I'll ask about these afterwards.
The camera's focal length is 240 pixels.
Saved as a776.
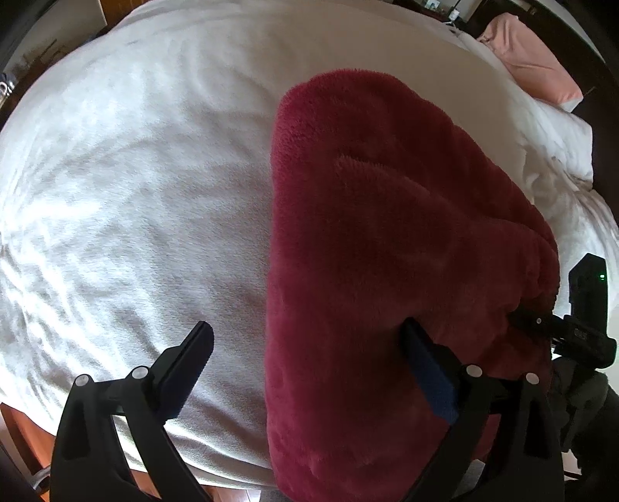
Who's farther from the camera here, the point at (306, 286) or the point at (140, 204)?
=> the point at (140, 204)
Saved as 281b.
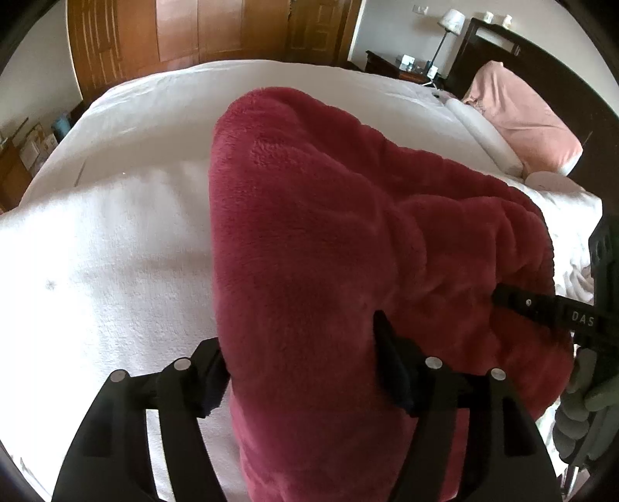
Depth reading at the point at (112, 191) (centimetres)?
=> 17.8cm
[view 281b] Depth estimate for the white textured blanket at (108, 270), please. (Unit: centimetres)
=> 14.7cm
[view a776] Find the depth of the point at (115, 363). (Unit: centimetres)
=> 15.2cm
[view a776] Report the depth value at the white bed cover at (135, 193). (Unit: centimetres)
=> 17.6cm
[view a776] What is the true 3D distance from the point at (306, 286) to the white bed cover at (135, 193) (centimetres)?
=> 19.2cm
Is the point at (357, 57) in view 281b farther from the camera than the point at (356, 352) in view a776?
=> yes
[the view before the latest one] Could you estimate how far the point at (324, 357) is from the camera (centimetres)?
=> 9.4cm
